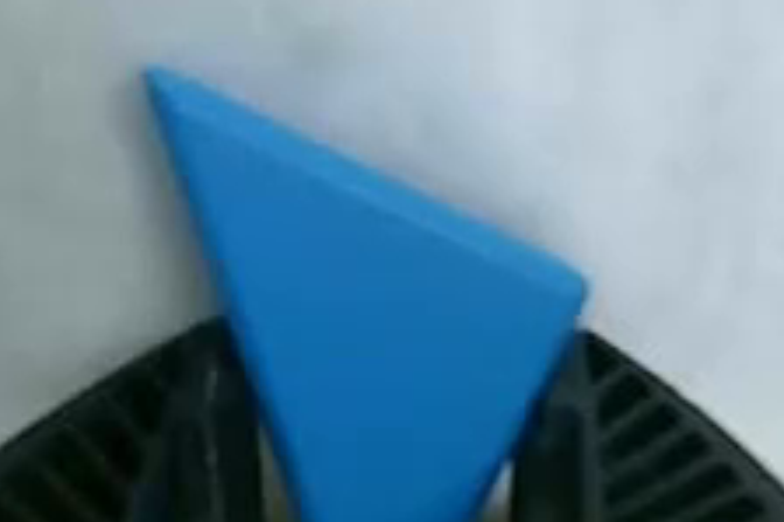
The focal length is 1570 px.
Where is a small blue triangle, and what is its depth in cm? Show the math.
Pixel: (407, 331)
Endpoints: (258, 387), (578, 275)
Span in pixels = sqrt((578 - 258)**2 + (387 - 275)**2) = 339 px
True span ~ 2.5 cm
Distance = focal length * true span / span in pixels = 1570 * 2.5 / 339 = 11.6 cm
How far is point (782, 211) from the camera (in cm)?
11.6
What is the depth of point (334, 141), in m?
0.114
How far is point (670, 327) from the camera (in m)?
0.120
